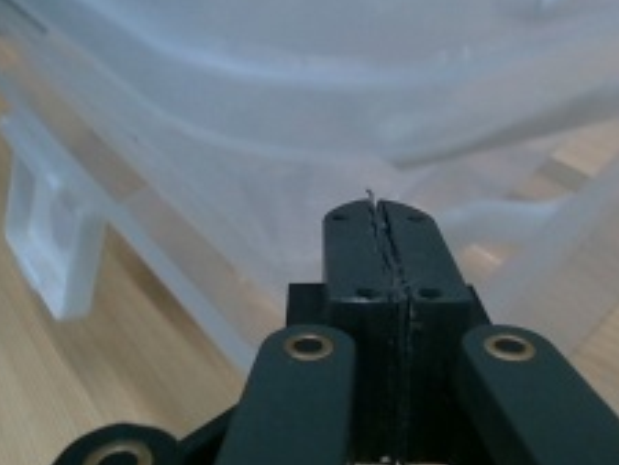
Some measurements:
1. The point at [34, 246] or the point at [427, 345], farther from camera? Answer in JSON.
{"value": "point at [34, 246]"}
2. How far does the camera sit from the point at [39, 414], in centimetres? Answer in JSON.
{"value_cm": 25.7}
3. How far into the scene is the point at [20, 155], counting from the camera, in centimetres? Answer in JSON.
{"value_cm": 22.1}
4. Please tell me whether the point at [15, 249] or the point at [581, 389] is farther from the camera. Answer in JSON.
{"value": "point at [15, 249]"}
5. how far away is the point at [78, 229] from the camera in this shot
I need it in centimetres. Answer in JSON.
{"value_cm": 20.6}
